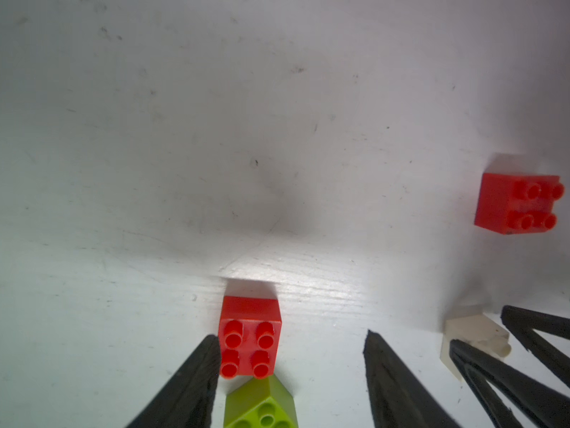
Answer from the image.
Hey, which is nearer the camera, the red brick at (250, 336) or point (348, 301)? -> red brick at (250, 336)
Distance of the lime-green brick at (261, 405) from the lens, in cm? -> 13.8
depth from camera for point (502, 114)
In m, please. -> 0.135
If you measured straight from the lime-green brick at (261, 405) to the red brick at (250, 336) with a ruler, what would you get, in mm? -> 45
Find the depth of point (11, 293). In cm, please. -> 12.2
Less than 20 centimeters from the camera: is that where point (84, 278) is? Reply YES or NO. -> YES
